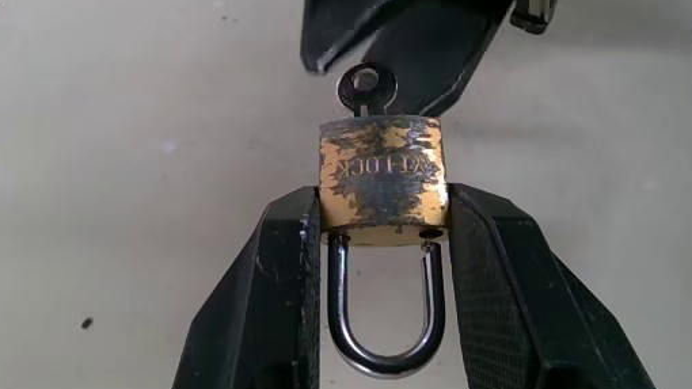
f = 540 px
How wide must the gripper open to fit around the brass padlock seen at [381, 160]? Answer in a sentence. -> The brass padlock seen at [381, 160] is roughly 2.3 centimeters across.
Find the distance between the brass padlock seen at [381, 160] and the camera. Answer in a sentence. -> As far as I can tell, the brass padlock seen at [381, 160] is 9.8 centimeters from the camera.
